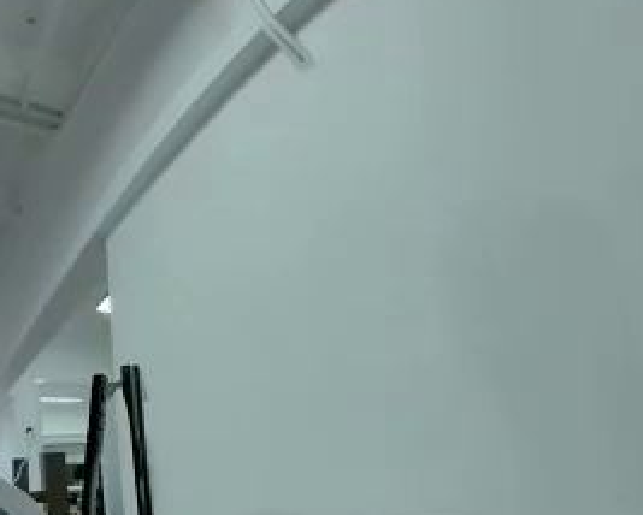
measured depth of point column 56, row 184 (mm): 2021
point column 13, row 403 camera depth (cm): 285
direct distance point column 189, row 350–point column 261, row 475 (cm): 41
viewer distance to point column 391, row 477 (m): 0.55
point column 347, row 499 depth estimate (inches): 22
